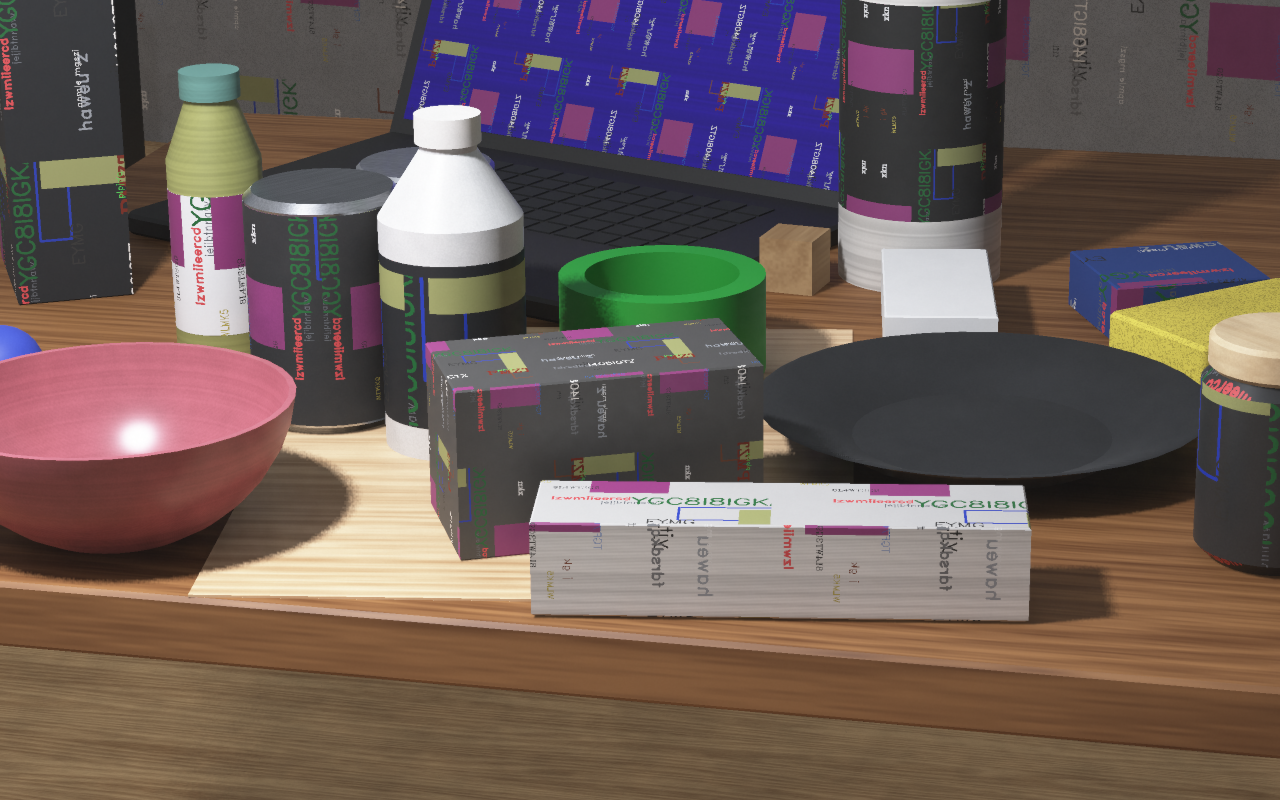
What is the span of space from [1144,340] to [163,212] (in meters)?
0.60

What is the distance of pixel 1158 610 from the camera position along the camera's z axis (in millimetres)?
1200

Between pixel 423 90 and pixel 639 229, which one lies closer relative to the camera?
pixel 639 229

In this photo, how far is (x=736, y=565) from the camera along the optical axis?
1187mm

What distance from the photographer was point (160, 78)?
496.7cm

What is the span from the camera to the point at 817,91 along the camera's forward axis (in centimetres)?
175.1

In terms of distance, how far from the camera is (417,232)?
1339mm

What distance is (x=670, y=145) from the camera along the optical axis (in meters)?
1.80

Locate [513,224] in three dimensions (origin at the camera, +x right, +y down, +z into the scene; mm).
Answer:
(-56, -78, 1353)

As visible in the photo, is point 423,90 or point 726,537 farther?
point 423,90

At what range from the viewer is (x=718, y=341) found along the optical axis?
129.1cm

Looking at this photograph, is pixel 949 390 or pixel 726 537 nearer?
pixel 726 537

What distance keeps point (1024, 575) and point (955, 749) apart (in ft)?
5.28

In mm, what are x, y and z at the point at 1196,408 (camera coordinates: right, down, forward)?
(251, 4, 1369)

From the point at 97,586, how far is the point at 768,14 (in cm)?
68.6

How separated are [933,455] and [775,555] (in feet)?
0.64

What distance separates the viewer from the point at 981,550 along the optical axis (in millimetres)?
1179
